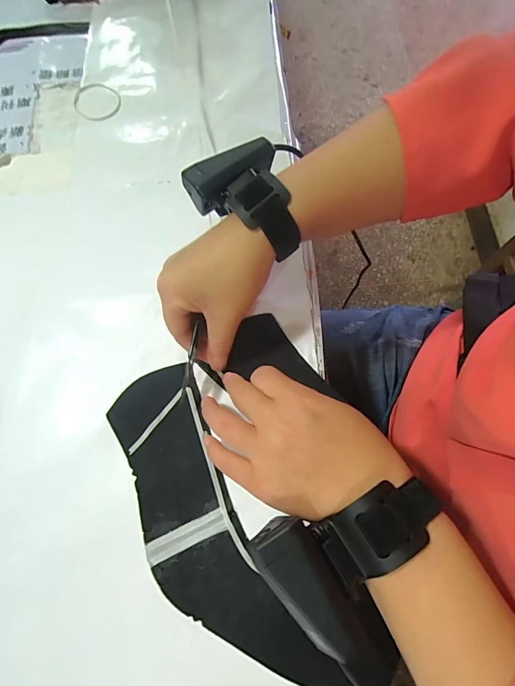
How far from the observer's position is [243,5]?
0.467 m

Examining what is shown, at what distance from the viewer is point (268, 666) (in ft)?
0.766

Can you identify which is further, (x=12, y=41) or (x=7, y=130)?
(x=12, y=41)

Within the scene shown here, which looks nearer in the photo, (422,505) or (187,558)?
(422,505)

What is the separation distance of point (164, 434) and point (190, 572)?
3.90 inches

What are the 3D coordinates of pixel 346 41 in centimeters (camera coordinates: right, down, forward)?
(30.1, -102.2, 120.2)

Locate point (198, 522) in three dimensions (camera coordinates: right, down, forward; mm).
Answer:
(-43, 133, 262)

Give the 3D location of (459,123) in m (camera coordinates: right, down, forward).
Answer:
(0.128, -0.139, 0.224)

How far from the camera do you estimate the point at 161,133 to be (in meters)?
0.403

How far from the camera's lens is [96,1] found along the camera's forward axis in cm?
47.2

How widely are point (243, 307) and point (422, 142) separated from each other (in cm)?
16.1

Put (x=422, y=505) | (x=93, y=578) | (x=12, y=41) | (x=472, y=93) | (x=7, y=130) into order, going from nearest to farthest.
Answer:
(x=422, y=505) → (x=472, y=93) → (x=93, y=578) → (x=7, y=130) → (x=12, y=41)

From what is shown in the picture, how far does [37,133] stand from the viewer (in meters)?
0.400

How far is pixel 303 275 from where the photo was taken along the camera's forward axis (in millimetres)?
331

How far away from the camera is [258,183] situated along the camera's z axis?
23.9 centimetres

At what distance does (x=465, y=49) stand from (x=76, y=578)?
0.447m

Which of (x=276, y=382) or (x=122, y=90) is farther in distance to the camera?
(x=122, y=90)

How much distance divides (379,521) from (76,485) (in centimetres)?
22.2

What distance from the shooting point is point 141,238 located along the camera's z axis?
35.7 cm

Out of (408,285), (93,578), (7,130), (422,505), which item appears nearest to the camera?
(422,505)

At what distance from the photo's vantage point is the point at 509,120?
0.711ft

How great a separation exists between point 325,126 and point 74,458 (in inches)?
51.15

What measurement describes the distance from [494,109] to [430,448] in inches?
10.39
